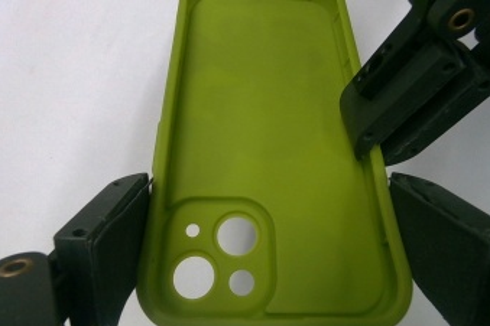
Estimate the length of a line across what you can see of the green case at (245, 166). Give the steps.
Actual size ≈ 7.2 cm
Edge pixels: (153, 166), (383, 166)
Apparent size = 383 - 153 = 230 px
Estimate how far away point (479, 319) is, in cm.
6.1
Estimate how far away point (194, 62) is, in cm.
14.5
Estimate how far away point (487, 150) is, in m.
0.170
